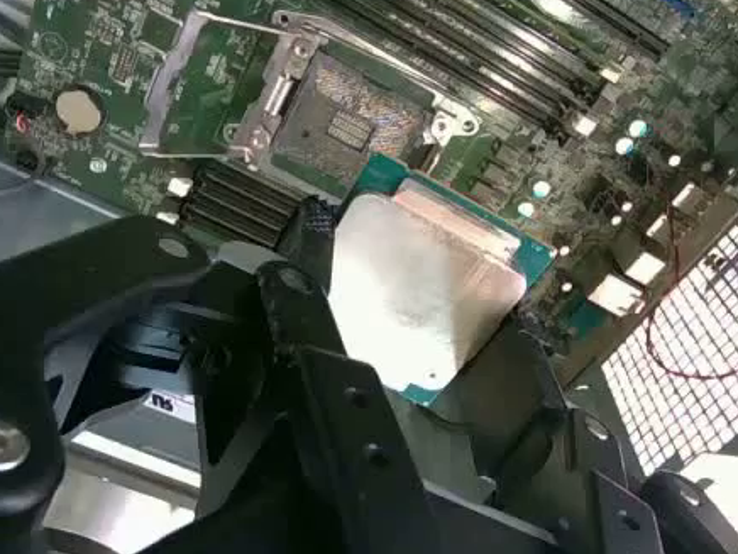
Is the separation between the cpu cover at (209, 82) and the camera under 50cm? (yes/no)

yes

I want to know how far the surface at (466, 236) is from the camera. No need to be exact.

approximately 14cm

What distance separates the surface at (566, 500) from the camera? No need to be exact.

approximately 10cm

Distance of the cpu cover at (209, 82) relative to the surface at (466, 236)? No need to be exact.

approximately 20cm

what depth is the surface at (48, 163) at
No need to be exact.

approximately 33cm

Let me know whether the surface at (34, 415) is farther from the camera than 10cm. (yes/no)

no

